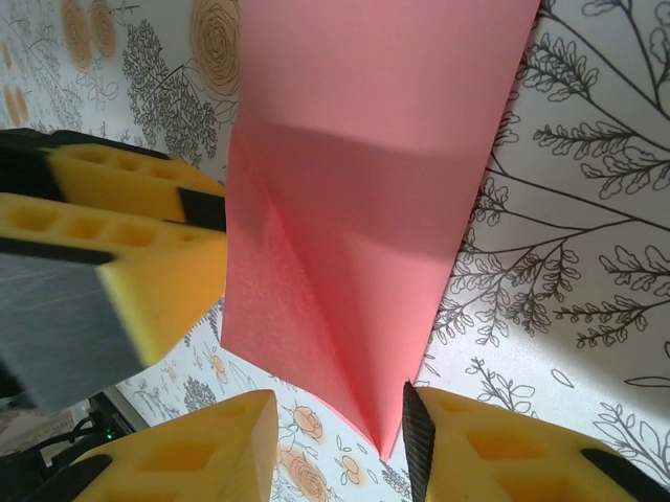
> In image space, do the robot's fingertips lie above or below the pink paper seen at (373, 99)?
below
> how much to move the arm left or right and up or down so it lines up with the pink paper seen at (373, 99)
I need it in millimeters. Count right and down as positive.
9, -62
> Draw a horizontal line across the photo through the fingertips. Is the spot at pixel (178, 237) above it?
yes
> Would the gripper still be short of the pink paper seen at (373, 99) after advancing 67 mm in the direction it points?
no
